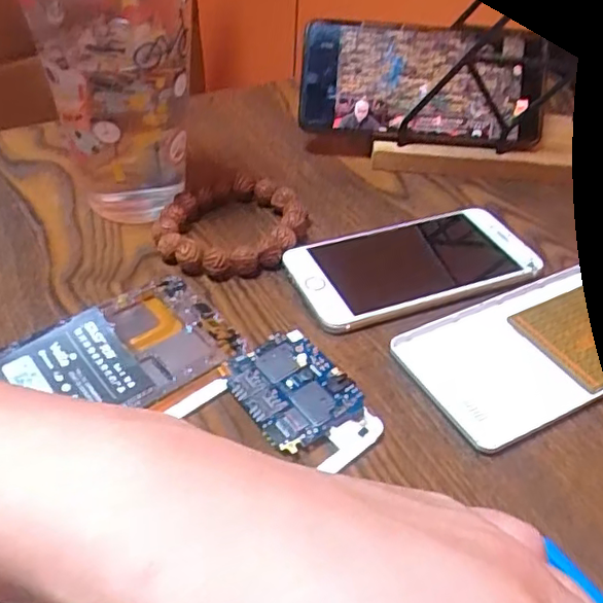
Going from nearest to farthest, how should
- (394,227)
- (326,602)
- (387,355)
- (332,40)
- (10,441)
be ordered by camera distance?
(326,602) < (10,441) < (387,355) < (394,227) < (332,40)

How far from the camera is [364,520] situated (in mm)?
150

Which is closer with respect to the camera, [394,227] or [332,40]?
[394,227]

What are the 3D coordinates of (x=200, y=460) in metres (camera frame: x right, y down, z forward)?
(-0.025, 0.039, 0.159)

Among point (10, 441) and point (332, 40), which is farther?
point (332, 40)

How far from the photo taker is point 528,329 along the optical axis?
32.2 centimetres

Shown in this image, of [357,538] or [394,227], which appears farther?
[394,227]

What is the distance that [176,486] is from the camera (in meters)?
0.15

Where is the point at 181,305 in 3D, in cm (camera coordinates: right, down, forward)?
(-6.0, 0.2, 32.3)

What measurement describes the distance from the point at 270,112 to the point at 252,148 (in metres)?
0.04

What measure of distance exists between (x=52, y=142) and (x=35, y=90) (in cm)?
64.0

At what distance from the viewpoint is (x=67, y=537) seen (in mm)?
142

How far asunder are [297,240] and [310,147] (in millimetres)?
115

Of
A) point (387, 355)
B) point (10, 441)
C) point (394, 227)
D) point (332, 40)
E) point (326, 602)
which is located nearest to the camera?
point (326, 602)

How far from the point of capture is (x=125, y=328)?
30.7cm

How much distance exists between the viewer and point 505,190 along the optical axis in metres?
0.44

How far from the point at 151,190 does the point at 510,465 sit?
0.26 meters

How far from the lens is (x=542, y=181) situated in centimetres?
43.7

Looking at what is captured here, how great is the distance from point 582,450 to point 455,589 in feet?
0.53

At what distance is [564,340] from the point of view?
314 mm

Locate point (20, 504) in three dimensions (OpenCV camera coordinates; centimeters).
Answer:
(-6.4, 4.6, 14.6)

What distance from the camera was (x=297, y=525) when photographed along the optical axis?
0.476 feet

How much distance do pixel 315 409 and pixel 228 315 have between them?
2.87 inches
